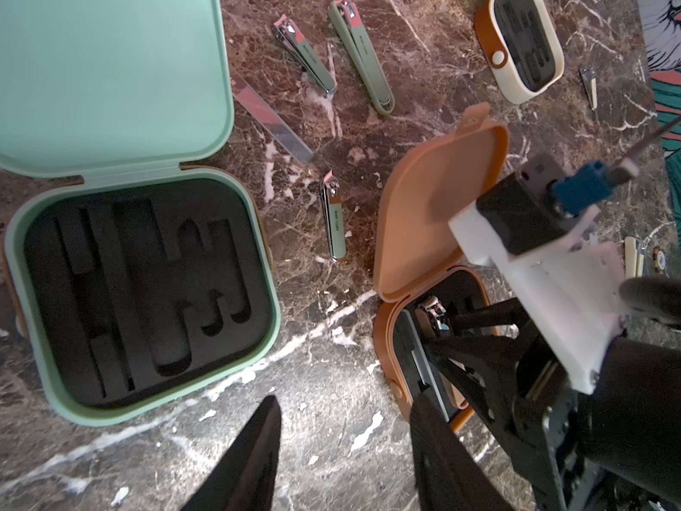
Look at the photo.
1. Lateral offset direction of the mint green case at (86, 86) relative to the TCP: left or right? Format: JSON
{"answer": "left"}
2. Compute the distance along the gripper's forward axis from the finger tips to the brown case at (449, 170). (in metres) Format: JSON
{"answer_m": 0.108}
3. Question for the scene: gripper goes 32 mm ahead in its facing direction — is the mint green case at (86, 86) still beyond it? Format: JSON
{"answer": true}
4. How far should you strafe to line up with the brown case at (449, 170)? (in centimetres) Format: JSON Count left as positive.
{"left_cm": -6.3}
